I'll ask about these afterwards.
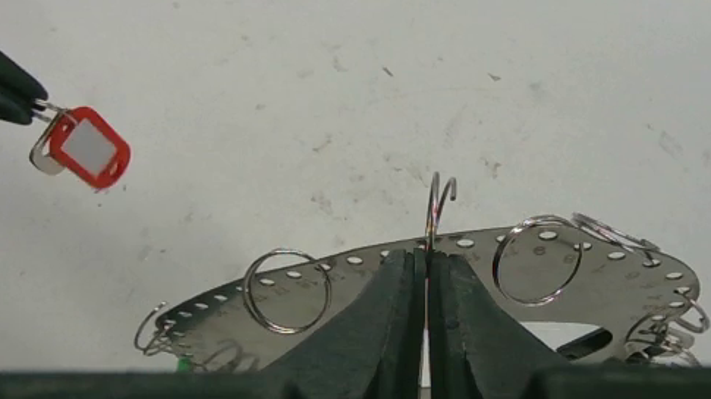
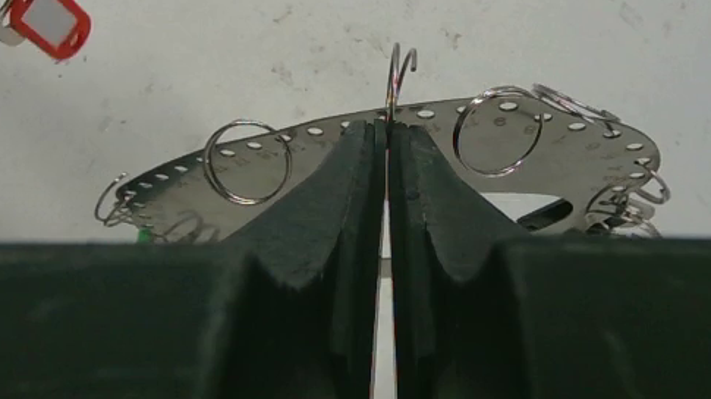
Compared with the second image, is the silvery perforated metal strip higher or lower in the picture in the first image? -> Lower.
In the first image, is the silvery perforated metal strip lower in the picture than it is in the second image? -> Yes.
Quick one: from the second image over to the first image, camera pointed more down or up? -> Up.
